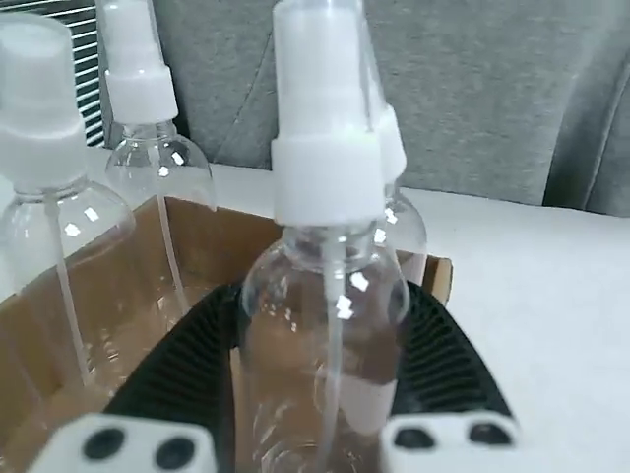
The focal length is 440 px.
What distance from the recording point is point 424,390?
0.09 metres

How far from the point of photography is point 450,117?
0.971 feet

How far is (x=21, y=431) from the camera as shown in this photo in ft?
0.58

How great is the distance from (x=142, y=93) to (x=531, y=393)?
0.672 ft

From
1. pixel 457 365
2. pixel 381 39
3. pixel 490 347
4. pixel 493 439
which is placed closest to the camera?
pixel 493 439

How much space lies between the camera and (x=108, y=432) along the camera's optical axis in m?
0.07

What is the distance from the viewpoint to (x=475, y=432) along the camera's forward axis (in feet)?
0.25

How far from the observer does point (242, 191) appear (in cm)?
36.0

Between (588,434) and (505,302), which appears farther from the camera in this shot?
(505,302)

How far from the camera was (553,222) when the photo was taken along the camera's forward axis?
1.061 ft

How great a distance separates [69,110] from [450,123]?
23.8cm

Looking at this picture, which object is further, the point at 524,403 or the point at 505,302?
the point at 505,302

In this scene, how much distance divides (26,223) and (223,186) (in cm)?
24.0

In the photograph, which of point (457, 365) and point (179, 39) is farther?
point (179, 39)

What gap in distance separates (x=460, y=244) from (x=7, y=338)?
252 mm

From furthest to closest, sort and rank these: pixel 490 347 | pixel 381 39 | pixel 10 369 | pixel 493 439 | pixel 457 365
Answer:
pixel 381 39, pixel 490 347, pixel 10 369, pixel 457 365, pixel 493 439

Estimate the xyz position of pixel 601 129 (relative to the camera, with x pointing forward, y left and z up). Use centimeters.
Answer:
(29.2, -18.2, 7.0)

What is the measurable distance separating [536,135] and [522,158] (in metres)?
0.02

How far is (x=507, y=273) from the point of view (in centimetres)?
27.9

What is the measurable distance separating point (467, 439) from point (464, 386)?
1.6 cm

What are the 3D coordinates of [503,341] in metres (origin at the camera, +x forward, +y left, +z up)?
(0.231, -0.092, -0.054)

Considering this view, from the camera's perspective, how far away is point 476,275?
27.7 centimetres

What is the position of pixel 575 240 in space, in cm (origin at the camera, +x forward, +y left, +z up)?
(30.6, -17.2, -0.3)
